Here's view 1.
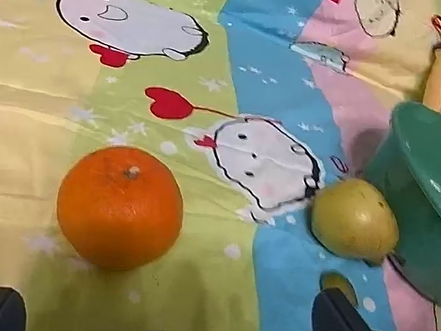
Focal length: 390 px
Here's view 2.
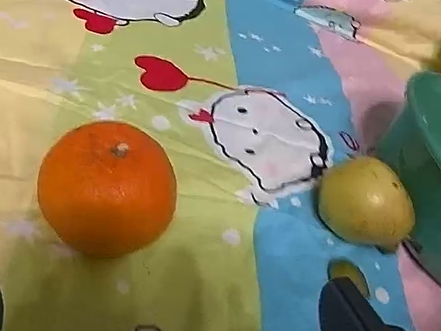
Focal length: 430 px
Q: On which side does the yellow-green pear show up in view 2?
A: right
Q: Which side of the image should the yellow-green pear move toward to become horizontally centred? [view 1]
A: left
